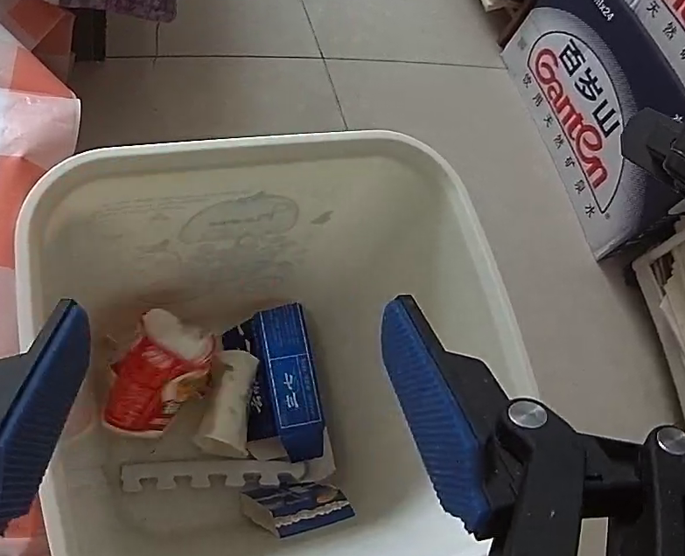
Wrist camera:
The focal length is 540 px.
- the point at x=285, y=396 distance from lens: 42.9cm
- the point at x=316, y=457 distance from viewpoint: 43.1cm
- farther object (the point at x=405, y=201 | the point at x=23, y=328): The point at x=405, y=201
- the point at x=98, y=552 observed depth: 20.7cm
- estimated depth of the point at x=636, y=288: 70.4cm
- camera depth of the point at x=68, y=232: 23.5cm
- range the point at x=68, y=232 to the point at x=316, y=457: 28.2cm
